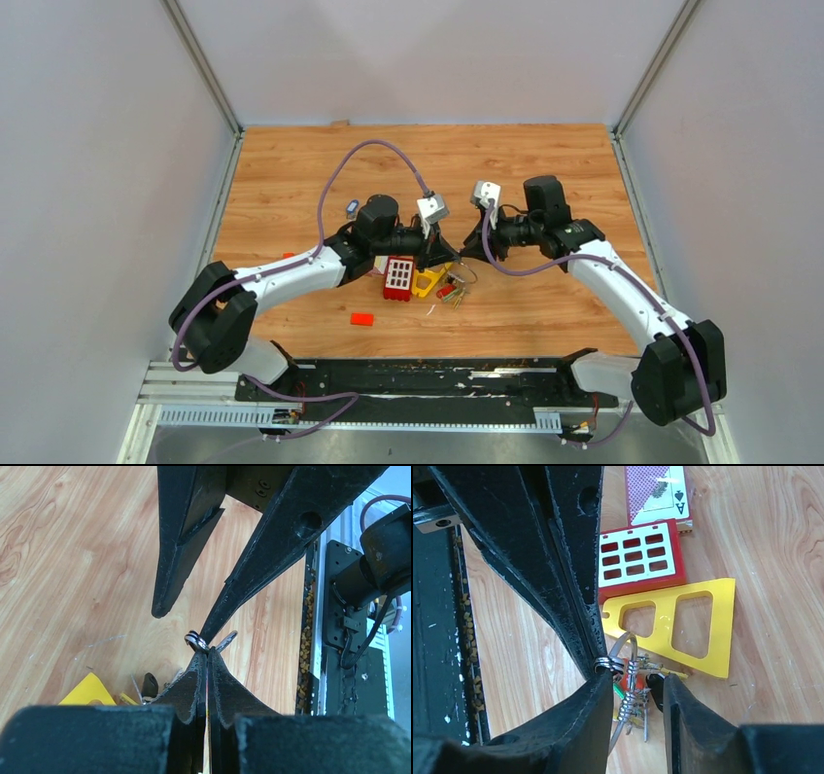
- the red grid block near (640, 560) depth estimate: 31.4 cm
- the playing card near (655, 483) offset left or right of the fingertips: Right: 1.0 cm
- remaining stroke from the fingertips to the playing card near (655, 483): 26.3 cm
